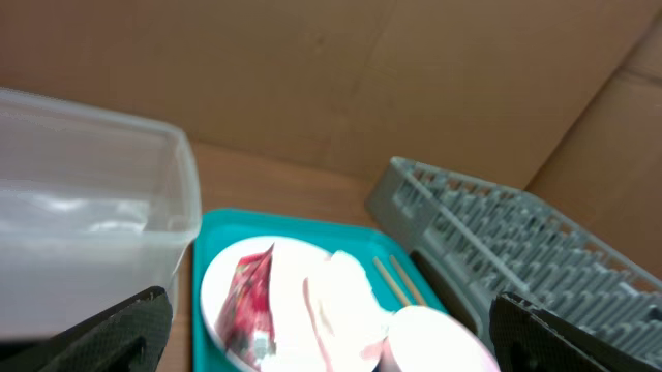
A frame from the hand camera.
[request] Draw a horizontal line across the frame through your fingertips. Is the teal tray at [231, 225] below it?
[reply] no
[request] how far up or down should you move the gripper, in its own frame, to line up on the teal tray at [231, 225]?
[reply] down 15.6 cm
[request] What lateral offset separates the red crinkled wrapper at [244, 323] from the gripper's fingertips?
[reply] left 6.9 cm
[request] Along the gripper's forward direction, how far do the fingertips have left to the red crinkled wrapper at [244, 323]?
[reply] 12.1 cm
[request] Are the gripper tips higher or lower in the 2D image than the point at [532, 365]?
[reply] higher
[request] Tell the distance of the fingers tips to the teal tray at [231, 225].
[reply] 34.8 cm
